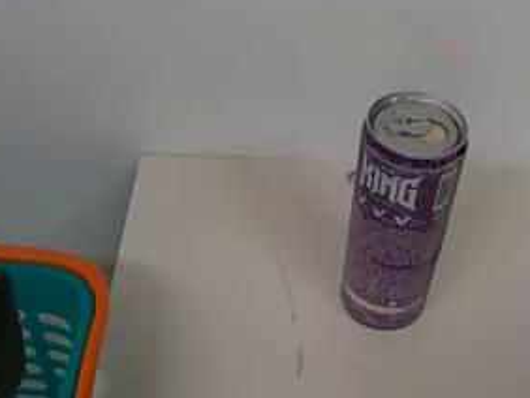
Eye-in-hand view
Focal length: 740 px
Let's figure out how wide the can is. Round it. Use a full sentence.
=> Edge to edge, the can spans 2 inches.
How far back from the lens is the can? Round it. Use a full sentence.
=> The depth of the can is 15 inches.
